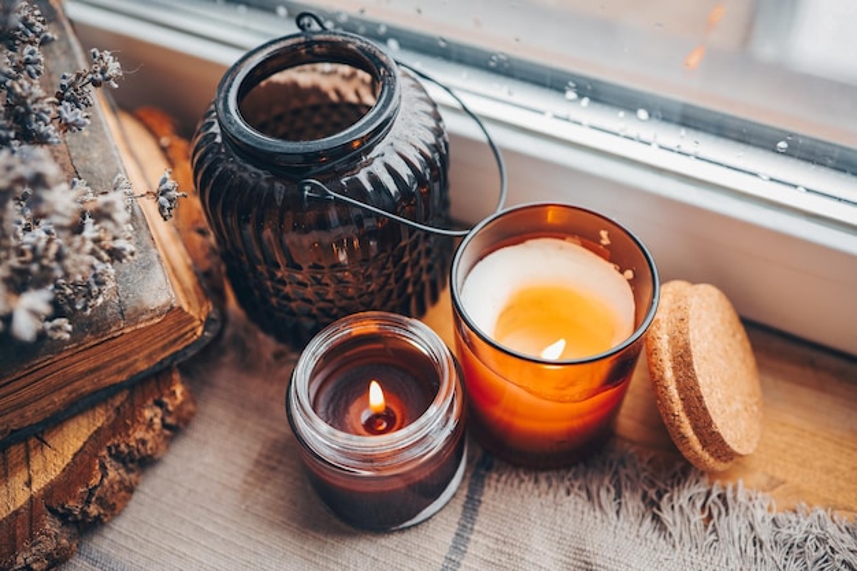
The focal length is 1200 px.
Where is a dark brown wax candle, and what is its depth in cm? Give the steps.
Pixel: (385, 427)
Edge pixels: (363, 315), (396, 526)
Span in pixels = sqrt((396 - 363)^2 + (526 - 315)^2) = 214 px
Real span ≈ 8.4 cm
Distance = focal length * real span / span in pixels = 1200 * 8.4 / 214 = 47.1 cm
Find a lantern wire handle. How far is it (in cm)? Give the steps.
Pixel: (496, 152)
Edge pixels: (296, 21), (496, 212)
Span in pixels = sqrt((496 - 296)^2 + (212 - 21)^2) = 277 px
Real span ≈ 12.3 cm
Distance = focal length * real span / span in pixels = 1200 * 12.3 / 277 = 53.3 cm
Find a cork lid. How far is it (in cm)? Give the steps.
Pixel: (704, 375)
Edge pixels: (682, 281), (724, 468)
Span in pixels = sqrt((724 - 682)^2 + (468 - 281)^2) = 192 px
Real span ≈ 7.6 cm
Distance = focal length * real span / span in pixels = 1200 * 7.6 / 192 = 47.5 cm
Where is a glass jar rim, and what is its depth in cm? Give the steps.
Pixel: (529, 356)
Edge pixels: (452, 266), (657, 304)
Span in pixels = sqrt((657 - 452)^2 + (304 - 266)^2) = 208 px
Real span ≈ 7.7 cm
Distance = focal length * real span / span in pixels = 1200 * 7.7 / 208 = 44.4 cm
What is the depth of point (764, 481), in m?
0.490
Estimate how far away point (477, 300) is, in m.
0.480
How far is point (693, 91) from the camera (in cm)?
49.7
